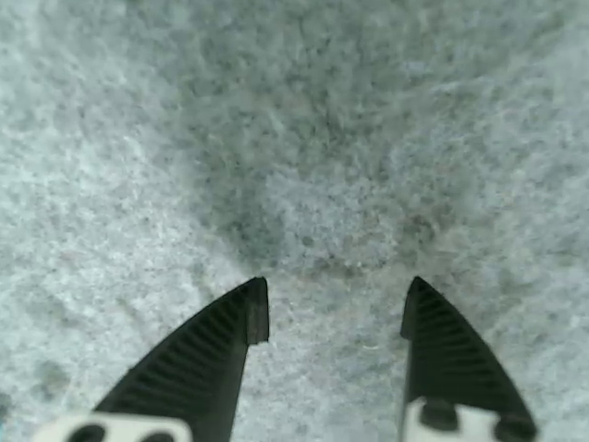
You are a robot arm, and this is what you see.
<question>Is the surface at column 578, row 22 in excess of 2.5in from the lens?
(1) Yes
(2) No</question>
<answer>(1)</answer>
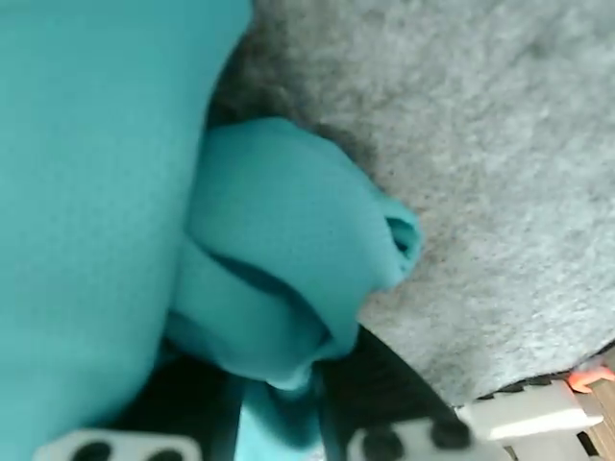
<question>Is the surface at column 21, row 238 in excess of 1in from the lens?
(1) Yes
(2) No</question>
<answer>(1)</answer>
